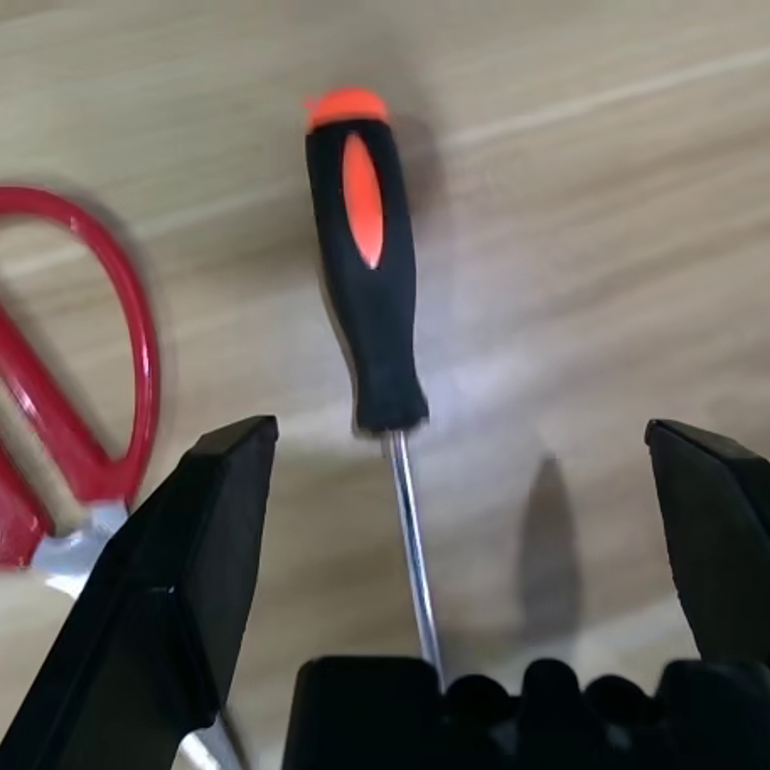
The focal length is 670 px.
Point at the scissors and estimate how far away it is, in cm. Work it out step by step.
Pixel: (105, 481)
Endpoints: (21, 187), (21, 568)
Size in the image = 568 − 187 = 381 px
Physical size ≈ 9.6 cm
Distance = focal length × physical size ÷ size in the image = 670 × 9.6 ÷ 381 = 16.9 cm
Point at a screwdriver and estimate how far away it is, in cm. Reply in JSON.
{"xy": [351, 155], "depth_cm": 15.5}
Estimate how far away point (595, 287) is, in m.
0.180
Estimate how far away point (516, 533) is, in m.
0.173
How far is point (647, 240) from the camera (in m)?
0.182
